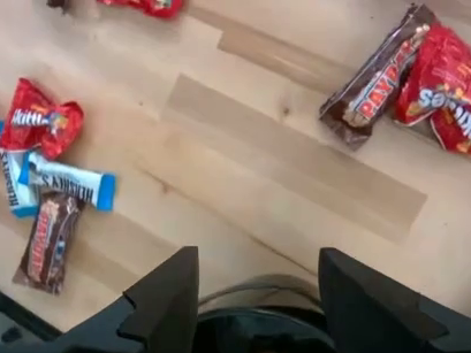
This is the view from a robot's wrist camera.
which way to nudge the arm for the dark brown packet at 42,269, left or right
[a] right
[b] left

[b]

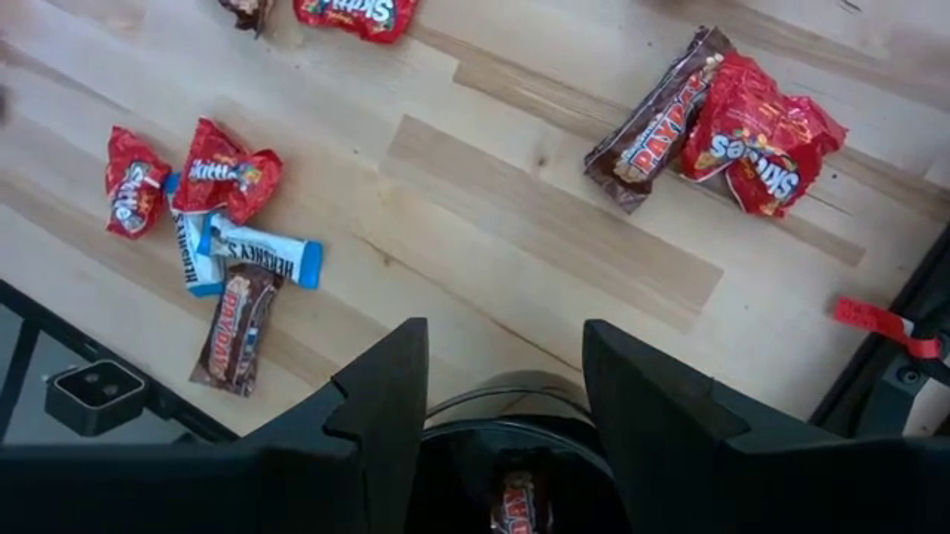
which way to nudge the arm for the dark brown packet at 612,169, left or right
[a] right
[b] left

[a]

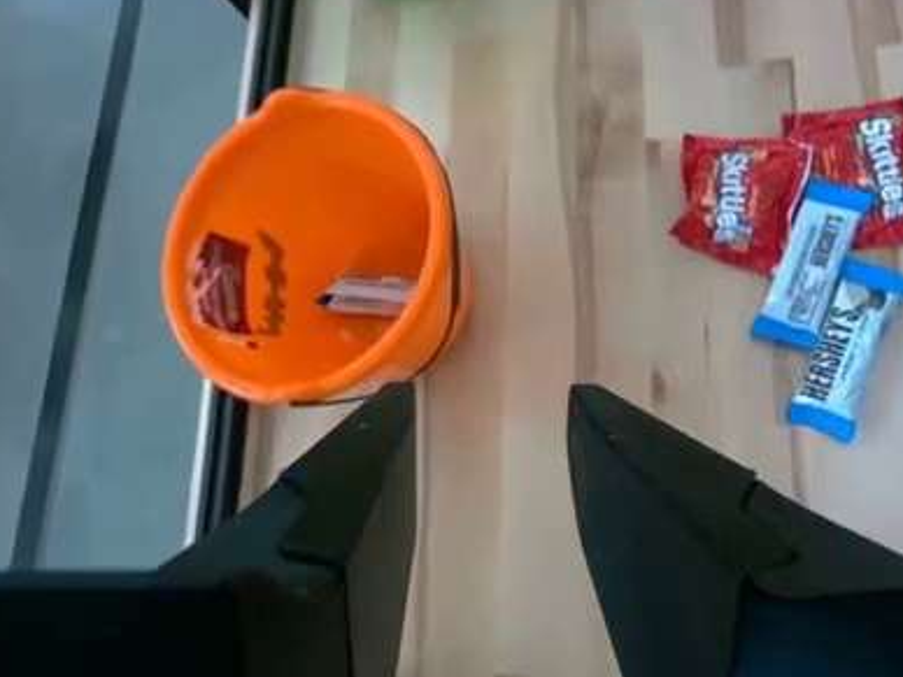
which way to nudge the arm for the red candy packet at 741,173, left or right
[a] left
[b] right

[b]

